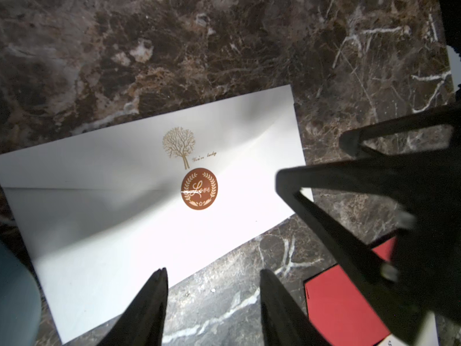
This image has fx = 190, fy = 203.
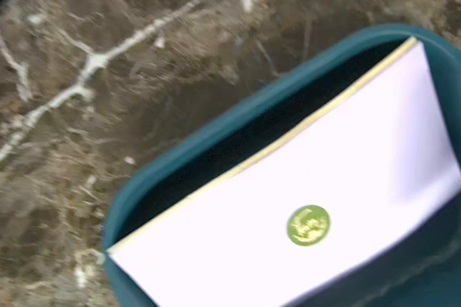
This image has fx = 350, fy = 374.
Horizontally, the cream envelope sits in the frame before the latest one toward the left.
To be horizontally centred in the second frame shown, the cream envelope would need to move left.
